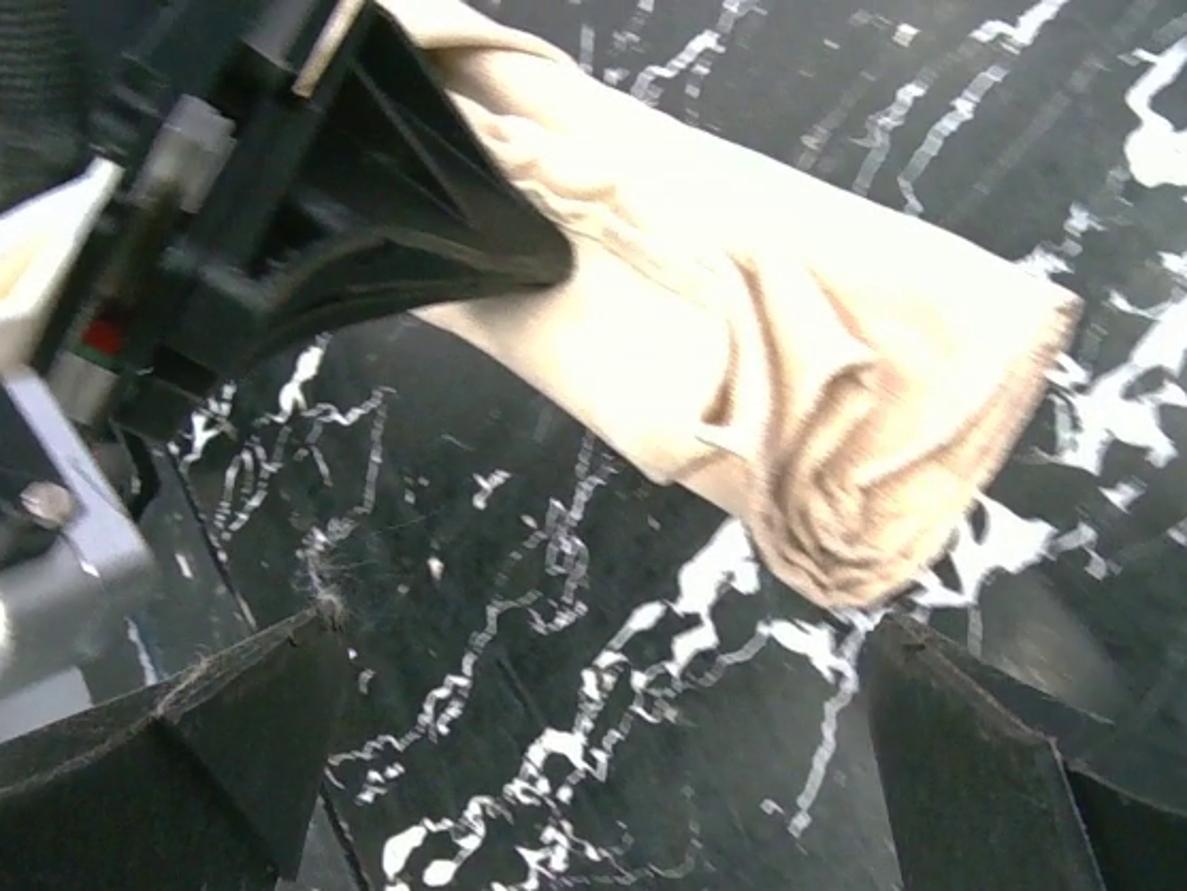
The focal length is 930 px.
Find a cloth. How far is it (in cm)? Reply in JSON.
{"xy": [800, 350], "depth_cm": 20.7}
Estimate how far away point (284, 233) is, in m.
0.176
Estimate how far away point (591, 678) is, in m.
0.263
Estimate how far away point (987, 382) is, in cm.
18.8
